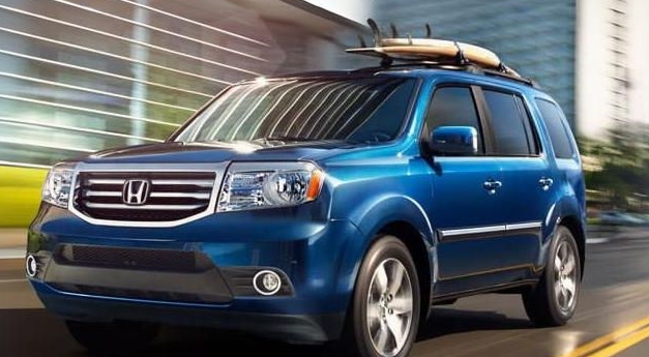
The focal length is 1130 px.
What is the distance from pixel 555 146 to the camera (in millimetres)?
9066

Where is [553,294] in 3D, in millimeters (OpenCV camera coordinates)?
(1756, 890, 8681)

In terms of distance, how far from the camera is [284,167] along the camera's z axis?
232 inches

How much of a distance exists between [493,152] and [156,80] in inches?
1122

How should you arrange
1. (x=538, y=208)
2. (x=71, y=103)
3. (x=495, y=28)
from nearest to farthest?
(x=538, y=208) < (x=71, y=103) < (x=495, y=28)

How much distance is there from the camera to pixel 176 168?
602cm

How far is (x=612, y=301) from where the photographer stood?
11.4 meters

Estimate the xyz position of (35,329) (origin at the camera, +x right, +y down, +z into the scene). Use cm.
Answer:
(-206, 108, 809)

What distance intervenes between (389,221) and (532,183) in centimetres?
225

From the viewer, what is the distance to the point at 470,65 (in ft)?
27.2

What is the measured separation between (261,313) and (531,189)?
10.2 feet

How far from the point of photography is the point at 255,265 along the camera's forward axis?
18.8 feet

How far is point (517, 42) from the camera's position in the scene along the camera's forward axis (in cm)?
6919

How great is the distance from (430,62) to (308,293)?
2880mm

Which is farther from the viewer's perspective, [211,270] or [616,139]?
[616,139]

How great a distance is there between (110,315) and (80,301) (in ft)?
0.71

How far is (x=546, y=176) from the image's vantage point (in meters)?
8.55

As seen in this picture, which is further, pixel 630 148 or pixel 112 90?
pixel 630 148

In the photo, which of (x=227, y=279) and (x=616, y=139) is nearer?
(x=227, y=279)

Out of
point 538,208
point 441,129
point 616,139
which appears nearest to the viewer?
point 441,129

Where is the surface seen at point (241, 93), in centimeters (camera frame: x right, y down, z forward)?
(-57, -59, 789)

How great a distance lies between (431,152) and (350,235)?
3.94ft

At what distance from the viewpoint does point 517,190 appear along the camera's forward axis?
26.2 ft
